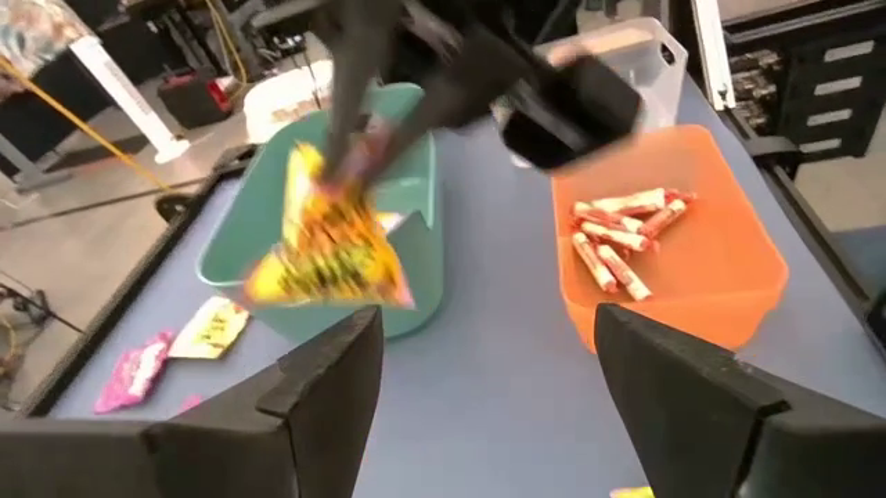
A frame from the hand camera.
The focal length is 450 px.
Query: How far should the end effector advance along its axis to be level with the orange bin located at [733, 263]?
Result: 21.0 centimeters
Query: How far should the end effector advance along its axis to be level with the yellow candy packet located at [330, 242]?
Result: 6.2 centimeters
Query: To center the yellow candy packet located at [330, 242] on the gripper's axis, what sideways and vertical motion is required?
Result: 5.4 centimeters left, 0.2 centimeters up
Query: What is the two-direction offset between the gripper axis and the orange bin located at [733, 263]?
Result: 20.0 centimeters right, 6.3 centimeters down
